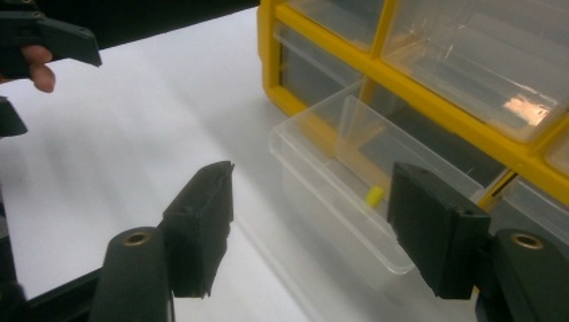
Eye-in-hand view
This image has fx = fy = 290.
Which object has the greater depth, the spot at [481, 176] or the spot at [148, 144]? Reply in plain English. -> Probably the spot at [148, 144].
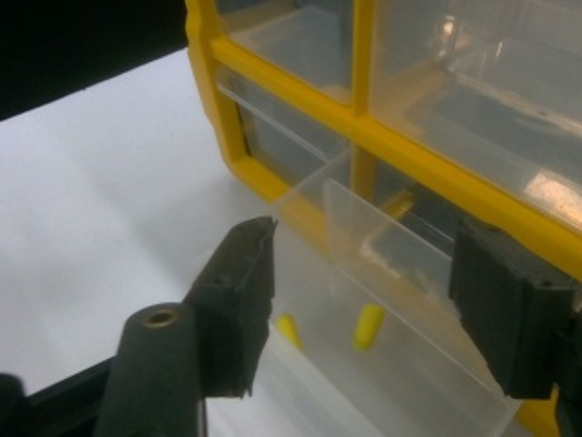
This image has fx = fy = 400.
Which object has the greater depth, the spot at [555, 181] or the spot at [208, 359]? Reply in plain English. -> Probably the spot at [555, 181].
